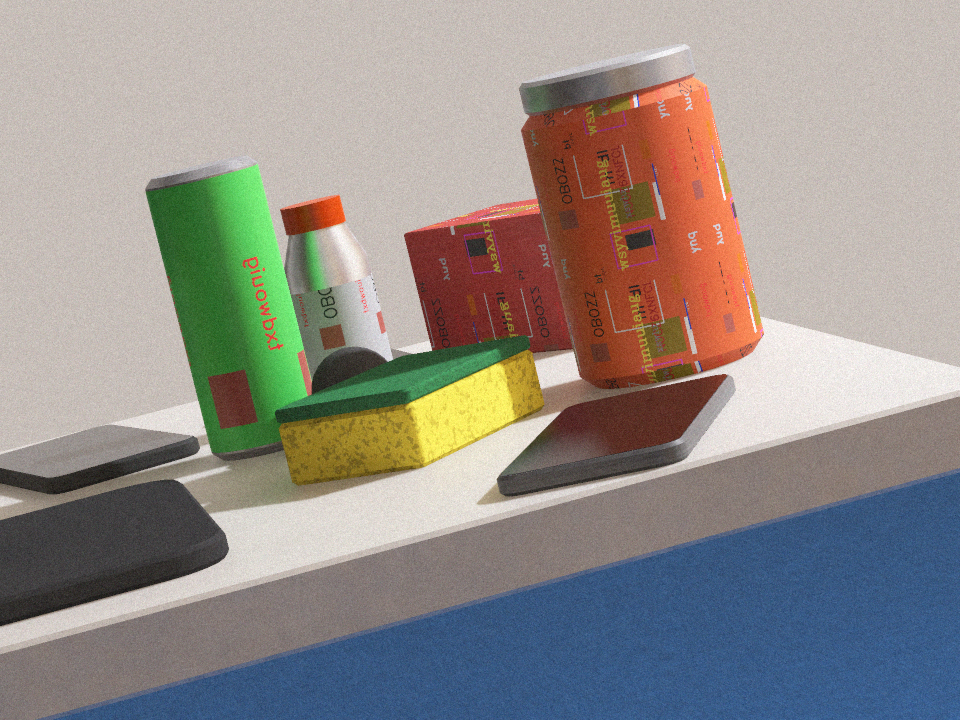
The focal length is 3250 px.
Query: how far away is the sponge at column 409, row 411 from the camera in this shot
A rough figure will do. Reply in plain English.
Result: Roughly 1.3 meters.
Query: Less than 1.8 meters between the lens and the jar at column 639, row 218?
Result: yes
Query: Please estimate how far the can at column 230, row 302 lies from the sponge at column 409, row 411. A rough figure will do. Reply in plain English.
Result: My estimate is 0.2 meters.
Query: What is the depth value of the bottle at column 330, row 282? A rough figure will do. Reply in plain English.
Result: Close to 1.6 meters.
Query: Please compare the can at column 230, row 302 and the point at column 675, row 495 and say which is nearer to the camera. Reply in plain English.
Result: The point at column 675, row 495 is closer to the camera.
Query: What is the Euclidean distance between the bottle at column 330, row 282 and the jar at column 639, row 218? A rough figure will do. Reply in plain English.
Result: ~0.2 meters
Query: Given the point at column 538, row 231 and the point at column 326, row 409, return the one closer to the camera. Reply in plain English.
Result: The closer one is the point at column 326, row 409.
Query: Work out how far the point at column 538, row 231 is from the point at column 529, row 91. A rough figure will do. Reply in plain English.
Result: That's roughly 0.2 meters.
